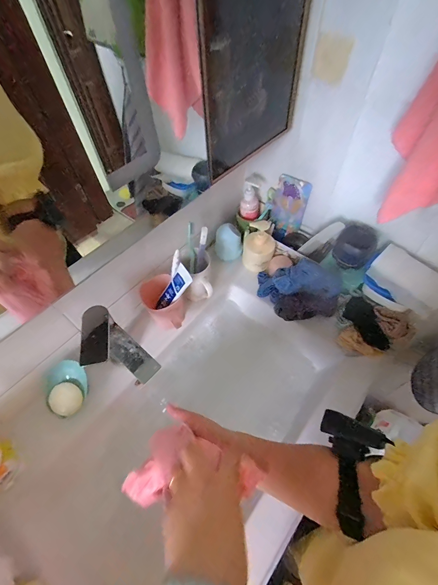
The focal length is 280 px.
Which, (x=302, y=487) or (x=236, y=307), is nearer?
(x=302, y=487)

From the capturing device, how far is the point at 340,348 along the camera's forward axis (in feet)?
2.021

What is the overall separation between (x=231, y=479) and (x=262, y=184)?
64.3 cm

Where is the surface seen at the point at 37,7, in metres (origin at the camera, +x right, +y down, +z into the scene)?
(-0.894, -1.402, 1.381)

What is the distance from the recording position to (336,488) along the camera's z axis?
32.2cm

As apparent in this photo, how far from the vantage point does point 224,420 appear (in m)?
0.629

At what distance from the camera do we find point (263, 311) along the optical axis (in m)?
0.694

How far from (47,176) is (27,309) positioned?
4.789ft

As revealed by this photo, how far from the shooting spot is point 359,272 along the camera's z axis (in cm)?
61.2

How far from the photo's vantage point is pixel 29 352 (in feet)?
1.667

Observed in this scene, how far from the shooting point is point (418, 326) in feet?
1.762

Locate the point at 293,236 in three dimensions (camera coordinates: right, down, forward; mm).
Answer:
(193, -146, 725)

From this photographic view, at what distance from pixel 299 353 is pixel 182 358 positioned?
0.909 ft

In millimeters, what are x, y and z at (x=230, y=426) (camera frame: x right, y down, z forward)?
(26, 300, 626)

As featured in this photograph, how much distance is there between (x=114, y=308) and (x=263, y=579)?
555 millimetres

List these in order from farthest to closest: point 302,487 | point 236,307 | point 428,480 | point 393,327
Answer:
point 236,307, point 393,327, point 302,487, point 428,480

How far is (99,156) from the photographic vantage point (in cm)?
202.8

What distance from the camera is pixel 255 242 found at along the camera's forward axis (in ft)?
2.168

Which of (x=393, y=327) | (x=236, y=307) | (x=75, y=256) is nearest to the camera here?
(x=393, y=327)

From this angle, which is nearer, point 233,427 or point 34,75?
point 233,427

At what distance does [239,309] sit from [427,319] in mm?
389

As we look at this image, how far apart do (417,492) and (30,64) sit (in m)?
2.026

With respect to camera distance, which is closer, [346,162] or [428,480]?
[428,480]
